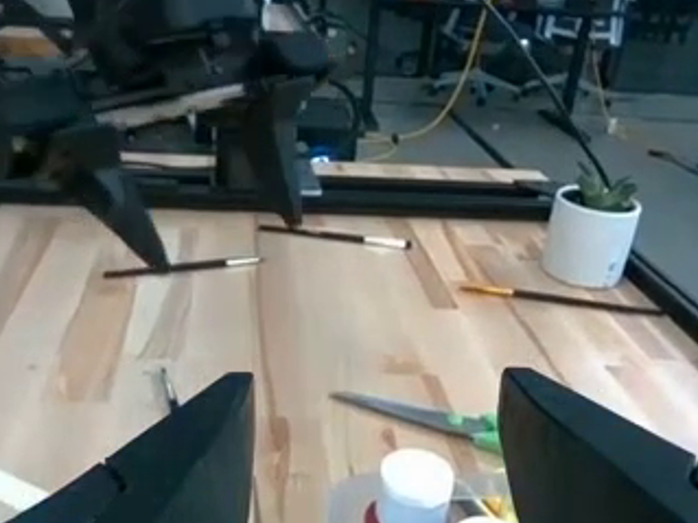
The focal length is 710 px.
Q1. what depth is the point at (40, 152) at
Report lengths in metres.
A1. Somewhere near 0.323 metres.

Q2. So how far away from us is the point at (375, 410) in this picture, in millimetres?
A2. 456 millimetres.

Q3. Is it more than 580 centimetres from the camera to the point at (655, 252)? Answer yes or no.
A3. No

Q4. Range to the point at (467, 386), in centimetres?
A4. Maybe 49.0 centimetres.

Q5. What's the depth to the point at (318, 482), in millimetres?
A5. About 390 millimetres.

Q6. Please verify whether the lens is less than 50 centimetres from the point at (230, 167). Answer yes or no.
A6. No

